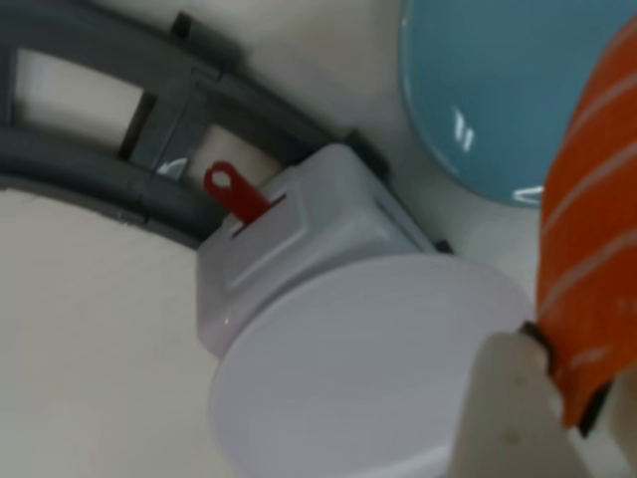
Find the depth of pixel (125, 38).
18.9 centimetres.
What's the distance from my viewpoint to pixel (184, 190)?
Looks like 23.7 centimetres.
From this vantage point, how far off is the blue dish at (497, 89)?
That's 22.0 centimetres.
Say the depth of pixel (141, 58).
The depth is 19.6 centimetres.
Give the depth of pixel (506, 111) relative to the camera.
About 22.5 centimetres.
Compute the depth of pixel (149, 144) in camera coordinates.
Estimated at 22.0 centimetres.
